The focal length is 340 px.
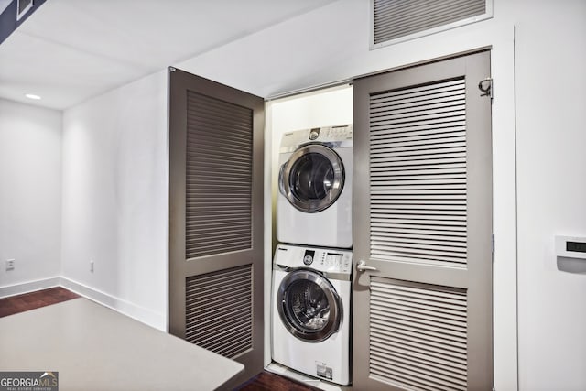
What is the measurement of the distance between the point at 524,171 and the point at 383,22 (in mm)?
1098

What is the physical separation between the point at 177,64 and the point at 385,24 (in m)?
1.92

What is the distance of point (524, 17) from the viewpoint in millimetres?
1522

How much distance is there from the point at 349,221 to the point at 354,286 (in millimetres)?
427

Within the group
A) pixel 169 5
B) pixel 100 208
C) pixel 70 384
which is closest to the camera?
pixel 70 384

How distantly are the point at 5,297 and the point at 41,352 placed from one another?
4.07 metres

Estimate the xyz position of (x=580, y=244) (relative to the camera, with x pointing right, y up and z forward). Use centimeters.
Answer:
(119, -20, 139)

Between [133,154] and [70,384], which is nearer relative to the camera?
[70,384]

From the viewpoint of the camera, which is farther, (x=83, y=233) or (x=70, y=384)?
(x=83, y=233)

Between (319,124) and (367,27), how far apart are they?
111 cm

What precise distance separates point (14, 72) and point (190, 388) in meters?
3.67

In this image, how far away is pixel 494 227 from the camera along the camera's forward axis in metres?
1.56

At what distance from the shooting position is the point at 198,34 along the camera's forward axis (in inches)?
97.3

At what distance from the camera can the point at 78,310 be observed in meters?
1.18

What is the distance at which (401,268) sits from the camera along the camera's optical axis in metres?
1.83

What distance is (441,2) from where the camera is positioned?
1745mm

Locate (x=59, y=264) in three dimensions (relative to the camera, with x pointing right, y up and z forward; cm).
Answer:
(-305, -90, 440)

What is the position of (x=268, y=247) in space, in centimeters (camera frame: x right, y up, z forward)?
(-18, -39, 251)

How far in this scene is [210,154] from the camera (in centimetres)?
210

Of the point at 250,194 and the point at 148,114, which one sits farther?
the point at 148,114

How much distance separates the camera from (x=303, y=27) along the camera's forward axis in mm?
2219

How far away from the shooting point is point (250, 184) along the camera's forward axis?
2.37m

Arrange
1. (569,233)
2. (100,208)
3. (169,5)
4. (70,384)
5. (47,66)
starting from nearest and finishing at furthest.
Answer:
(70,384)
(569,233)
(169,5)
(47,66)
(100,208)
